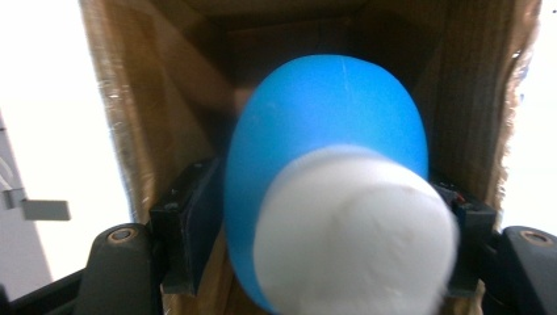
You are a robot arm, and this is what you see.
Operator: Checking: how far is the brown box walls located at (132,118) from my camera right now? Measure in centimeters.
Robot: 7.2cm
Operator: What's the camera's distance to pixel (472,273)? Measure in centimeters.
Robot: 6.9cm
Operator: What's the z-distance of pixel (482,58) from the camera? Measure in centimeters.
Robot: 7.4cm
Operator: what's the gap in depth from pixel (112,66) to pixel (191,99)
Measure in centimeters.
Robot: 3.4cm
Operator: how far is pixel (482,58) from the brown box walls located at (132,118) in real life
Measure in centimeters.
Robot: 9.3cm
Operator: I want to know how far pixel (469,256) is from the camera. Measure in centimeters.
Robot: 6.8cm
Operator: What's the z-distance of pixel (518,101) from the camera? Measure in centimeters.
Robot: 6.7cm
